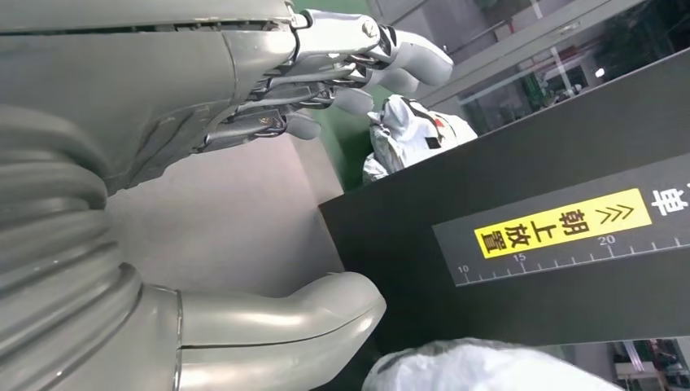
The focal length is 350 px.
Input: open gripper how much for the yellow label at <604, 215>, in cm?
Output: 2.2 centimetres
